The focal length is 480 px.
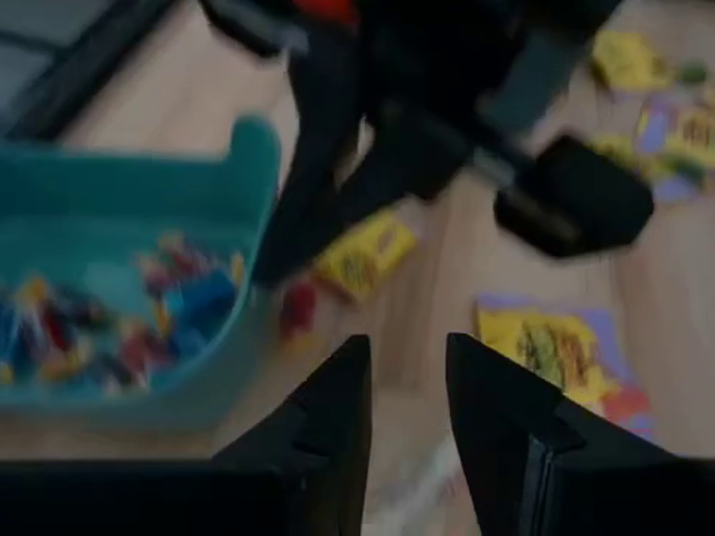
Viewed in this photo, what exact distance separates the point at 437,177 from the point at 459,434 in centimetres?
9.6

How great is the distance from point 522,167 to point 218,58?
323mm

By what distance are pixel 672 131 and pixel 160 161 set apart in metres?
0.382

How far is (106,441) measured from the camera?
22.6 cm

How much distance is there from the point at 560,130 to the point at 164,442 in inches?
14.02

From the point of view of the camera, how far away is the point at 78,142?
33.6 cm

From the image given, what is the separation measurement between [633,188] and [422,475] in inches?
6.12

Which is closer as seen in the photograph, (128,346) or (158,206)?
(128,346)

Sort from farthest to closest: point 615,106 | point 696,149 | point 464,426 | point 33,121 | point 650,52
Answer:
point 650,52, point 615,106, point 696,149, point 33,121, point 464,426

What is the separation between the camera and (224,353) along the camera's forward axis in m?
0.182

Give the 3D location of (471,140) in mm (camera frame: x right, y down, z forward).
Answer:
(40, -45, 170)

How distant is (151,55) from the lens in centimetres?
40.0

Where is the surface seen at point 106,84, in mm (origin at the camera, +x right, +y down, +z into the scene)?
(-195, -143, 373)

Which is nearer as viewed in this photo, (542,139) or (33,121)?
(33,121)

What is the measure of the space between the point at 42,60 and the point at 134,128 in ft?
5.734

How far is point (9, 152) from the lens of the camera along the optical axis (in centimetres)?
25.3

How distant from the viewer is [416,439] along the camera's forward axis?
0.779ft

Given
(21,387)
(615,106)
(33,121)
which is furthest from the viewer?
(615,106)

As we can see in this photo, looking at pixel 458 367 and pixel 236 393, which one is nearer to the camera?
pixel 458 367

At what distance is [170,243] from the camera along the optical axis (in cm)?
28.1

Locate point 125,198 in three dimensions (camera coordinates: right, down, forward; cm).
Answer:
(-13.4, -4.0, 27.9)

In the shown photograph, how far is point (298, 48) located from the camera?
163 millimetres

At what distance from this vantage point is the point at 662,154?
14.53 inches
